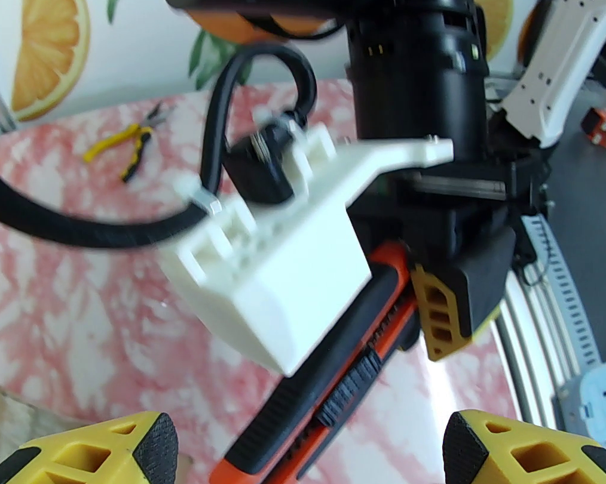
- When you look at this picture and think about how far things are from the camera, which would you say is nearer, pixel 418,354 or pixel 460,236? Use a full sentence.
- Between pixel 418,354 and pixel 460,236, the lens is nearest to pixel 460,236.
- In terms of depth, which comes first from the camera: pixel 374,450 or pixel 487,305? Use a full sentence.
- Of pixel 487,305 and pixel 374,450, the one nearer the lens is pixel 487,305.
- Please tell me whether pixel 80,87 or pixel 317,185 is farther from the camera. Use a full sentence.
- Comparing how far pixel 80,87 and pixel 317,185 are from the camera, the farther is pixel 80,87.
- What depth would a depth sensor at the camera report for pixel 66,30? Use a full sentence.
- From where the picture was taken, pixel 66,30 is about 47.5 cm away.
